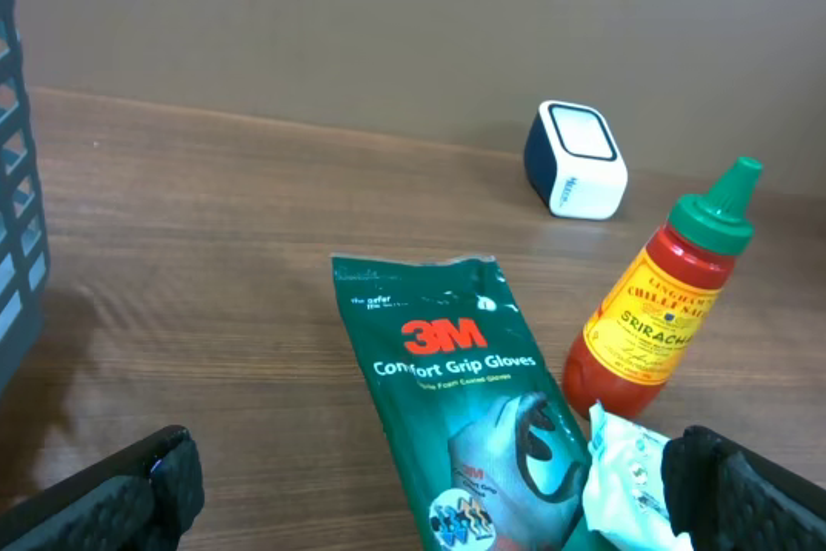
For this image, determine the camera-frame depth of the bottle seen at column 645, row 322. 293 millimeters
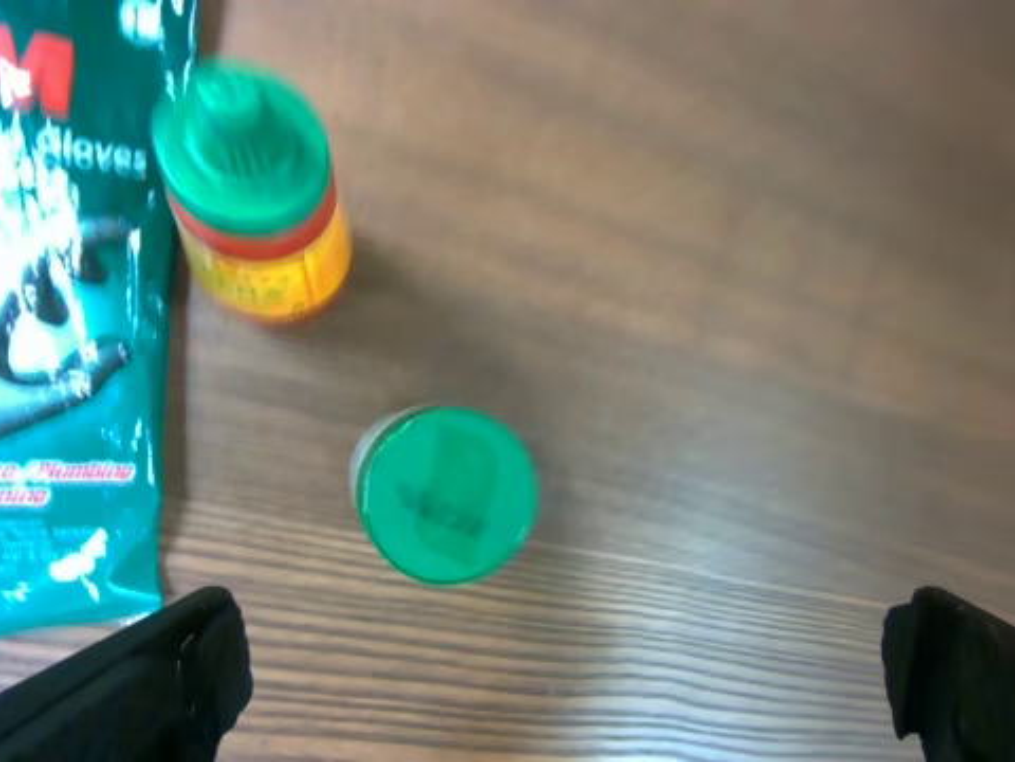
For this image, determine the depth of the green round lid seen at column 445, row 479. 252 millimeters
